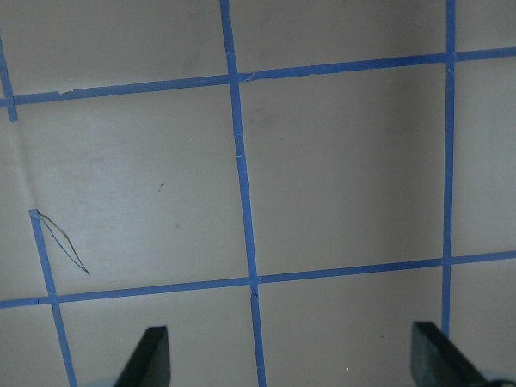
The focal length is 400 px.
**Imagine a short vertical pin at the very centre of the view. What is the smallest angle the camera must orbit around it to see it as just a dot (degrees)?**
14

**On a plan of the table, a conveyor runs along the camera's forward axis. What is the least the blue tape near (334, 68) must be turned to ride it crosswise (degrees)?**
5

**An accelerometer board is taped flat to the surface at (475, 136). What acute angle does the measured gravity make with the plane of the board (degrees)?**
90

